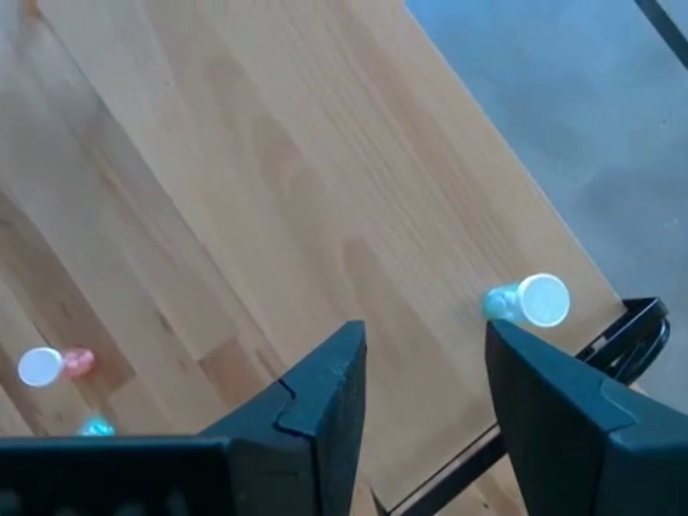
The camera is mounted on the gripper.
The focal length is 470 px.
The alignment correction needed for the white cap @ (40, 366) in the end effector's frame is 25 centimeters to the left and 13 centimeters down.
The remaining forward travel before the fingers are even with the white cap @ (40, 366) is 18 centimeters.
